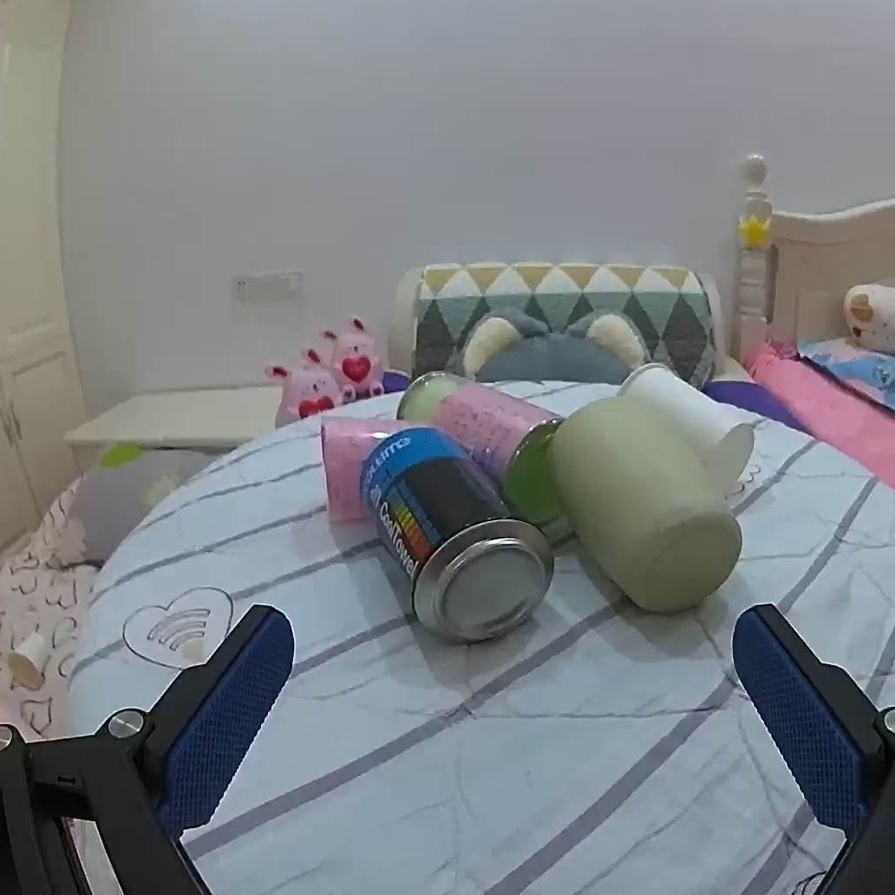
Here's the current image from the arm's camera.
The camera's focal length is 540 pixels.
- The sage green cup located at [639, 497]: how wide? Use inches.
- About 3 in.
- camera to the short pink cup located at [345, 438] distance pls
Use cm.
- Close to 30 cm.
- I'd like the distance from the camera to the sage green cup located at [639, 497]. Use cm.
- It's 23 cm away.
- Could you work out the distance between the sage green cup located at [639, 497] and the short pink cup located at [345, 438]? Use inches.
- The distance is about 7 in.
